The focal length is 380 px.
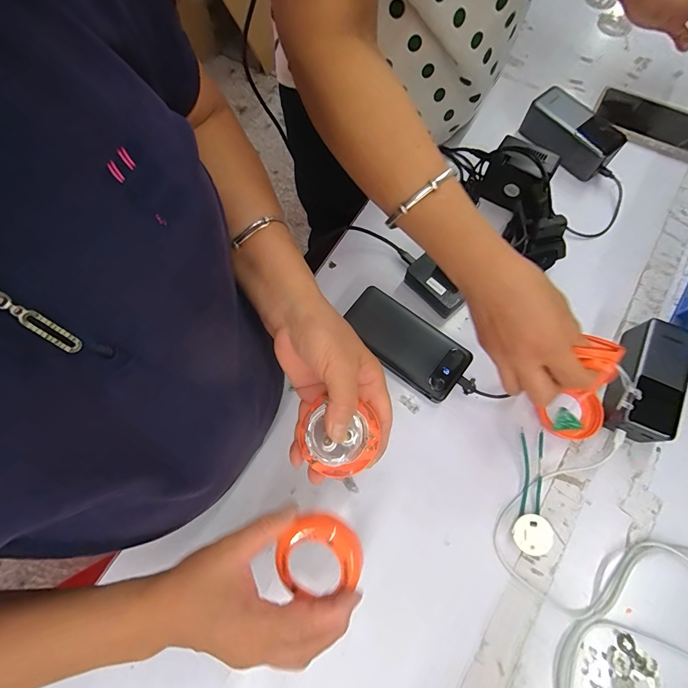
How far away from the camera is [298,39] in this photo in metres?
0.273

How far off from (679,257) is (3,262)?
707 millimetres

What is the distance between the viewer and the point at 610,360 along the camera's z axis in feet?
1.111

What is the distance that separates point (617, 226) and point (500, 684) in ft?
1.886

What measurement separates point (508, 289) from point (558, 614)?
34.6 cm

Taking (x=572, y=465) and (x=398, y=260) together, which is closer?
(x=572, y=465)

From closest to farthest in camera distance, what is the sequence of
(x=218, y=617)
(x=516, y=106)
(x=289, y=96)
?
(x=218, y=617), (x=289, y=96), (x=516, y=106)

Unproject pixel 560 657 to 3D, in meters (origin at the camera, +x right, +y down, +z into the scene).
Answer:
(0.216, 0.313, 0.379)

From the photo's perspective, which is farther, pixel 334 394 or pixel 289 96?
pixel 289 96

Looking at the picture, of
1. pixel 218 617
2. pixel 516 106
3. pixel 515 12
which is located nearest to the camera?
pixel 218 617

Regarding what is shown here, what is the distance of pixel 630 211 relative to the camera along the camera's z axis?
0.536 meters

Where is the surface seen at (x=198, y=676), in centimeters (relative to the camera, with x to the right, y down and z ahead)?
(-14.7, 33.7, 38.7)

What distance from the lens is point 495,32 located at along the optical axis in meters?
0.404

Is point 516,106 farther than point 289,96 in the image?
Yes

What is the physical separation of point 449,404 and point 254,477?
0.816ft

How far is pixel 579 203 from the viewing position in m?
0.588

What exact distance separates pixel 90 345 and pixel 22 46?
0.419 feet

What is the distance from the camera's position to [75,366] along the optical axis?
0.196 meters

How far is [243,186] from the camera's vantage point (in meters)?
0.314

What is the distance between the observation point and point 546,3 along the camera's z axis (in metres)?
0.699

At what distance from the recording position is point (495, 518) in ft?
1.374

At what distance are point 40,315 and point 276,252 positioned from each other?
0.167 m

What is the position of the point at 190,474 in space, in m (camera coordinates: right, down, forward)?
(-0.113, 0.096, 0.280)
